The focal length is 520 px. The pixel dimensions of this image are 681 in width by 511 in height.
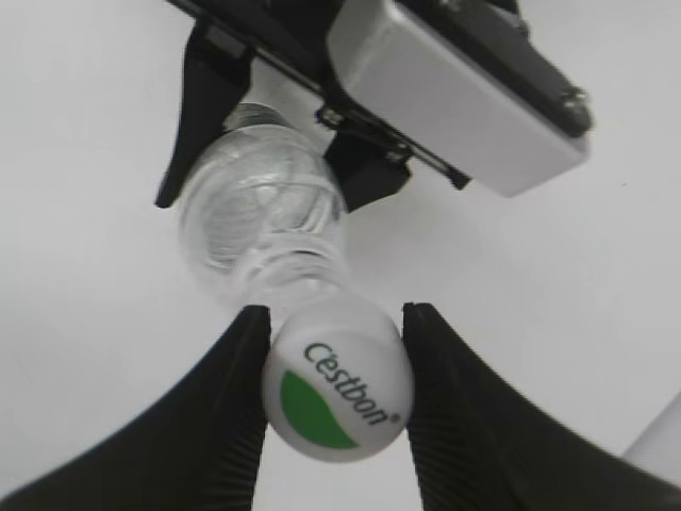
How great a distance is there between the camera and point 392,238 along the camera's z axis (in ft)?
0.97

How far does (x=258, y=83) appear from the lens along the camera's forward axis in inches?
10.01

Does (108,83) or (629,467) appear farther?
(108,83)

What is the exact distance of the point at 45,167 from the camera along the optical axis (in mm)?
245

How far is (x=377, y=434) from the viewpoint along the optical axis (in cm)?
10.0

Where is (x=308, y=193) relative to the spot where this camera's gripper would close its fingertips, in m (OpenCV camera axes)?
(-0.009, -0.038, 0.033)

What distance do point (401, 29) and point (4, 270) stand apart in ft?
0.79

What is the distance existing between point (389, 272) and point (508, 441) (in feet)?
0.77

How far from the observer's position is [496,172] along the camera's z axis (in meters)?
0.13

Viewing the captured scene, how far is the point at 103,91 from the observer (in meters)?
0.24

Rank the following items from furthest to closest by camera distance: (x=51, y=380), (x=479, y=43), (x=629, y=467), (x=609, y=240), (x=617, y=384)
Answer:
(x=617, y=384) > (x=609, y=240) > (x=51, y=380) > (x=479, y=43) > (x=629, y=467)

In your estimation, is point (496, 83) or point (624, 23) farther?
point (624, 23)

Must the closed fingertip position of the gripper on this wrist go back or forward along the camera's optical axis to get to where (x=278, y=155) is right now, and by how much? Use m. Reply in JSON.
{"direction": "forward", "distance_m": 0.038}

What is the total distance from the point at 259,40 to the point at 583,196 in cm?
23.4

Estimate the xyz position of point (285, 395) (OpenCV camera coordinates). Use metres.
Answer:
(-0.011, 0.030, 0.100)

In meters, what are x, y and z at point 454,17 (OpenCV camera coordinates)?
(0.022, -0.043, 0.104)

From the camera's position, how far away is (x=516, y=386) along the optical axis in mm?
350

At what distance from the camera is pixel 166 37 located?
0.24m

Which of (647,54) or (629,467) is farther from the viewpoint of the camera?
(647,54)

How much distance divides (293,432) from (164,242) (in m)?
0.19

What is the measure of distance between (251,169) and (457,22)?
0.07 meters

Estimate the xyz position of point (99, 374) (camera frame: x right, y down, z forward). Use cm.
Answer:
(-13.0, 7.4, 28.0)

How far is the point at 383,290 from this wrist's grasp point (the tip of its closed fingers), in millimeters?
185

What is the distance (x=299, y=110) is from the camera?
26.3cm

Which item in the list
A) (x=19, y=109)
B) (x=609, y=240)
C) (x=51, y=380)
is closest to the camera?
(x=19, y=109)

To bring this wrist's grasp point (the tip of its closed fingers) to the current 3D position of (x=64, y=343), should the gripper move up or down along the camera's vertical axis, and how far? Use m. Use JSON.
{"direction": "down", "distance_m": 0.030}

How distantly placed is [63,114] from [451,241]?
21.0cm
